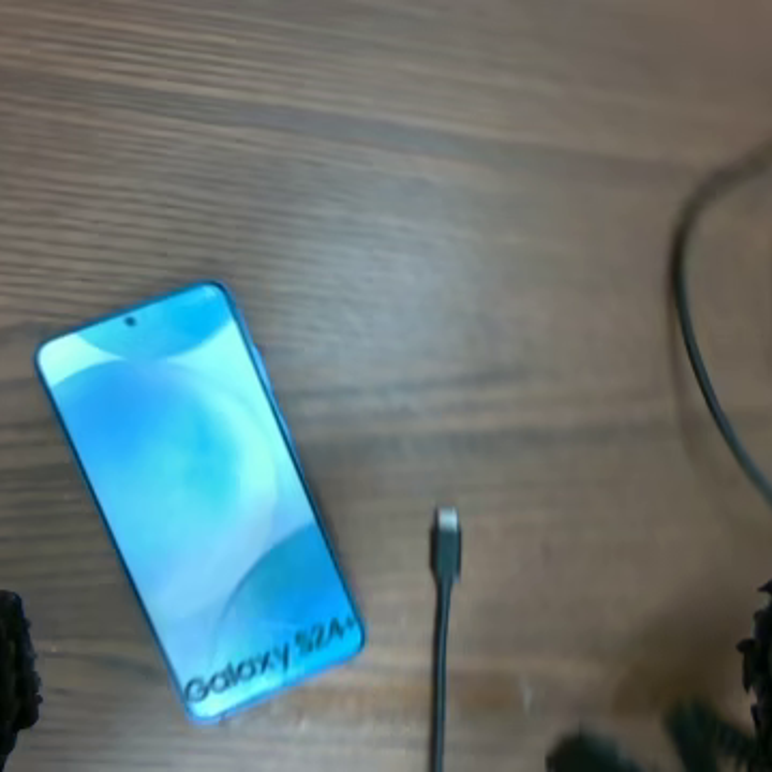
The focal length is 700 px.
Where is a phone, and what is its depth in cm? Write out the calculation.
Location: (155, 378)
Opposite edges: (125, 311), (288, 687)
Span in the image = √((288 - 125)² + (687 - 311)²) = 410 px
Actual span ≈ 15.7 cm
Depth = focal length × actual span / span in the image = 700 × 15.7 / 410 = 26.8 cm
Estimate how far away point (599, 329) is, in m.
0.30
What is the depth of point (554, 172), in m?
0.29
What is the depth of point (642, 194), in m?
0.30
